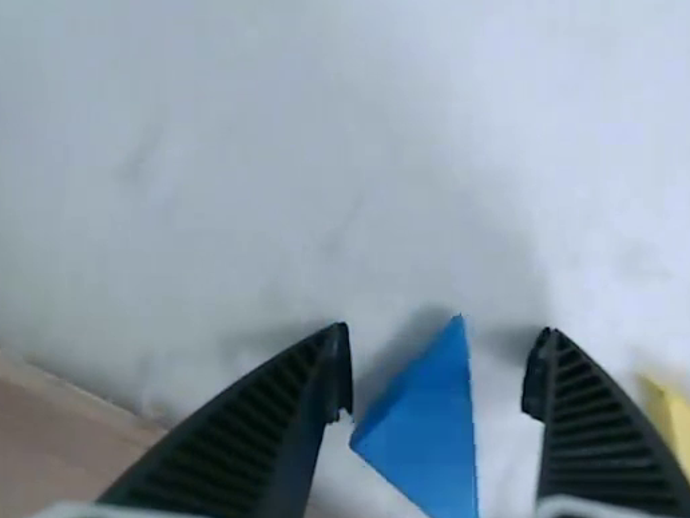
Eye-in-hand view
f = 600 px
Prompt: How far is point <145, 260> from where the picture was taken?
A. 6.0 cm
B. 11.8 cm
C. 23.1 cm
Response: B. 11.8 cm

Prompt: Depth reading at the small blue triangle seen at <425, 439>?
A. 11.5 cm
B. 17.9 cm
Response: A. 11.5 cm

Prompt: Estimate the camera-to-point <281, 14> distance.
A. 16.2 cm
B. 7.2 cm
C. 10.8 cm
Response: C. 10.8 cm

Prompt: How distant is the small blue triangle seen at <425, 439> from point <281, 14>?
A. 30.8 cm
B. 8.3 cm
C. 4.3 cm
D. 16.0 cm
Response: B. 8.3 cm

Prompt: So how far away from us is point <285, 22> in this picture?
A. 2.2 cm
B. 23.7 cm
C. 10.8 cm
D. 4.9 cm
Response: C. 10.8 cm

